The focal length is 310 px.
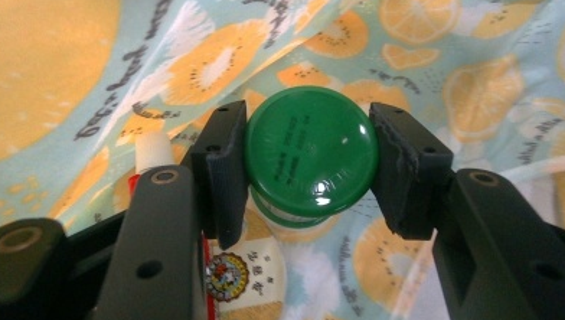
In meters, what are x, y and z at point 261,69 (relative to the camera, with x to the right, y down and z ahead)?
(-0.012, -0.053, 0.185)

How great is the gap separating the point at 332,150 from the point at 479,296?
0.053 m

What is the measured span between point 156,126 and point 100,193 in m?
0.043

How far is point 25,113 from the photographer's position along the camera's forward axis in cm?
16.5

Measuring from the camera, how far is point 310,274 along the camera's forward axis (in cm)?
14.8

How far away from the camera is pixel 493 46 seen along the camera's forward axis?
176mm

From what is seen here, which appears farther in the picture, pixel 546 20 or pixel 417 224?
pixel 546 20

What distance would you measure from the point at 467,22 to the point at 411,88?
0.055m

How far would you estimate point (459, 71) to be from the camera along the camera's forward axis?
0.179 m

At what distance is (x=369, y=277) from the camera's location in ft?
0.484

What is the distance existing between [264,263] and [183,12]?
0.160 metres

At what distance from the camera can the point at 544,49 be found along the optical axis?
16.3cm

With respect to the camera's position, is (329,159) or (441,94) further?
(441,94)

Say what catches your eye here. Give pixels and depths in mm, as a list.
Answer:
- green bottle cap (310, 153): 97 mm

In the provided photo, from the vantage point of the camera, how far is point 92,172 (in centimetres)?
15.7

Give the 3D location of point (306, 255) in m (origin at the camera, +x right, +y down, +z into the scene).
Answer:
(0.011, 0.046, 0.150)

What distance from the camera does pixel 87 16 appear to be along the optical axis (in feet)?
0.624

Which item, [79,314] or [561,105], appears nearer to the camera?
[79,314]
